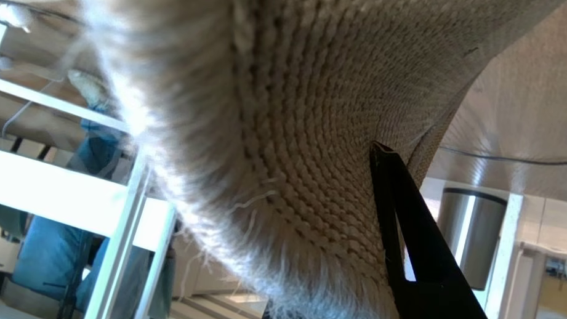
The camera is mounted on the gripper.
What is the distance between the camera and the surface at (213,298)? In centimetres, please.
235.8 cm

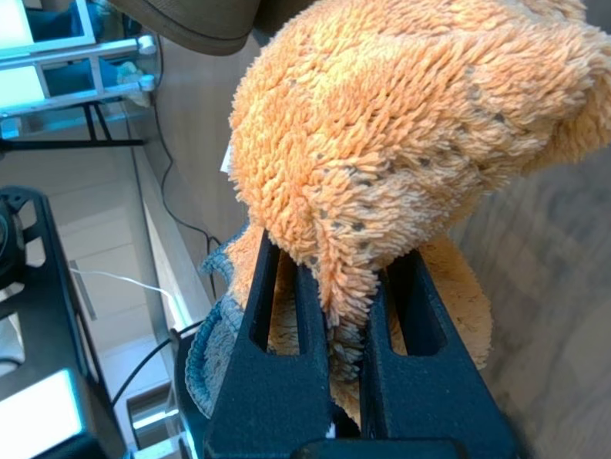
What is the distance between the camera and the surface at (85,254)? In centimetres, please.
267.2 cm

